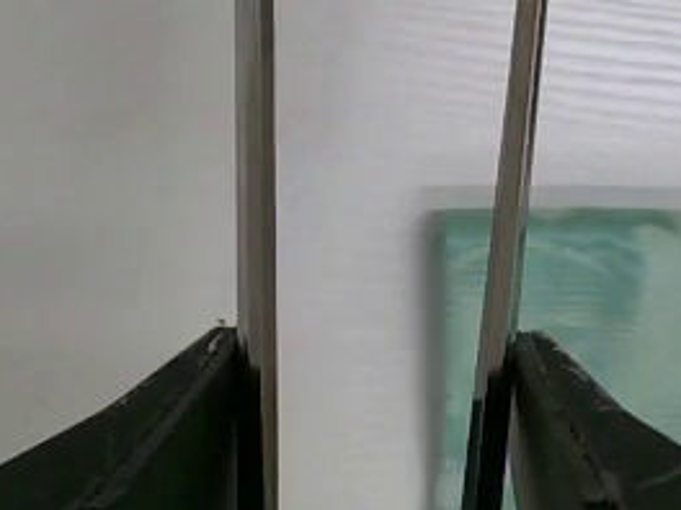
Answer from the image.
Figure out whether the surface at (x=537, y=312) or the surface at (x=524, y=439) is nearer the camera.
a) the surface at (x=524, y=439) b) the surface at (x=537, y=312)
Answer:
a
Is the surface at (x=612, y=446) nearer the camera than the surface at (x=677, y=88), or is it the reverse?
a) the surface at (x=612, y=446) b) the surface at (x=677, y=88)
Answer:
a
depth from camera for the surface at (x=143, y=19)
a) 13.9 cm b) 25.7 cm
Answer:
b
Quick one: depth of the surface at (x=290, y=184)?
a) 26.2 cm b) 16.6 cm
Answer:
a
How far back from the lens is the surface at (x=318, y=70)?
a) 14.9 cm b) 26.0 cm
Answer:
b
